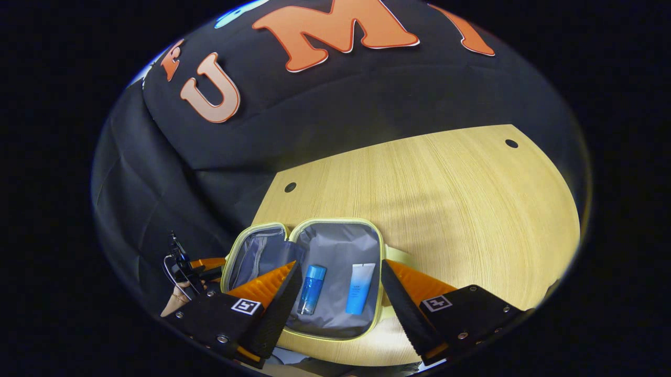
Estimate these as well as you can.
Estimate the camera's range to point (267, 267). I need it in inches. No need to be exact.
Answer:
The depth is 14 inches.
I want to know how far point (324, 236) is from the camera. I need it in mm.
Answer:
Somewhere near 394 millimetres.
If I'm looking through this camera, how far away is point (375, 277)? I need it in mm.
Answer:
267 millimetres.
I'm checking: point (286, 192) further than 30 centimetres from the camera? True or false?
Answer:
True
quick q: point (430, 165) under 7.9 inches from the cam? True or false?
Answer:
False
